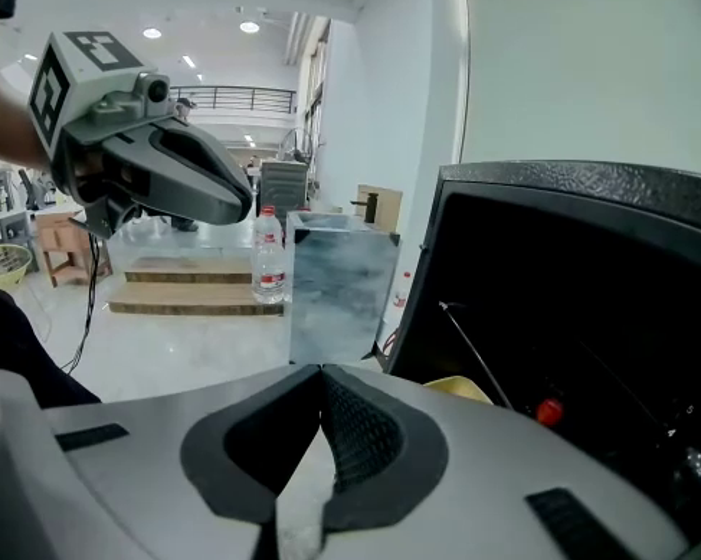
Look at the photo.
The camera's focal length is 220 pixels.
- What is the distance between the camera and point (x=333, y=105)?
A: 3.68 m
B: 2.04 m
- B
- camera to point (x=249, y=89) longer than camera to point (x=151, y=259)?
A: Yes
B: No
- A
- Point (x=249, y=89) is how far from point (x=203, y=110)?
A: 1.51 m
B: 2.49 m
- A
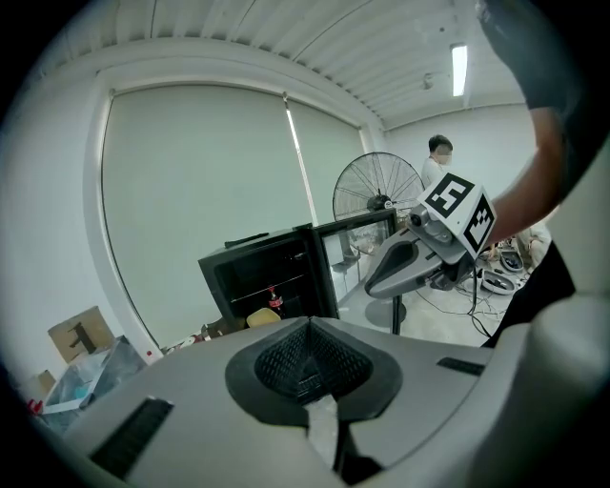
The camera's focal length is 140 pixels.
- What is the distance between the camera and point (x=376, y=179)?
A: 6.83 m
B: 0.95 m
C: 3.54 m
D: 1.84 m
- B
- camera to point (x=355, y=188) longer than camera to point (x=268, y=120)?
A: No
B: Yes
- A
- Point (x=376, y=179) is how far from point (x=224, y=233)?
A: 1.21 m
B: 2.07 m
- A
